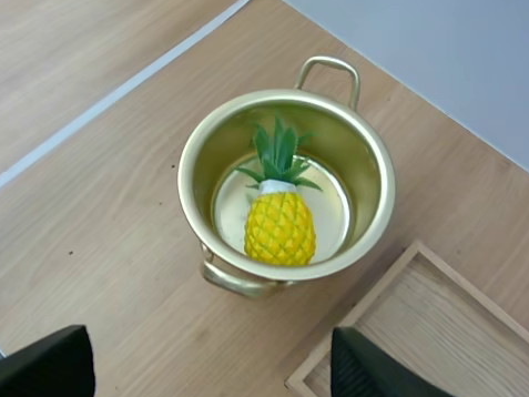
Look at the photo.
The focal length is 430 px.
Does the pineapple at (x=281, y=236) or the gold pot at (x=344, y=152) sit farther from the camera? Answer: The gold pot.
What's the minimum gripper opening that fits around the gold pot at (x=344, y=152)? I need it in cm. Answer: Approximately 16.3cm.
What depth does the camera see the shallow wooden tray at (x=424, y=314) at? I need it in cm. Answer: Approximately 35.1cm.
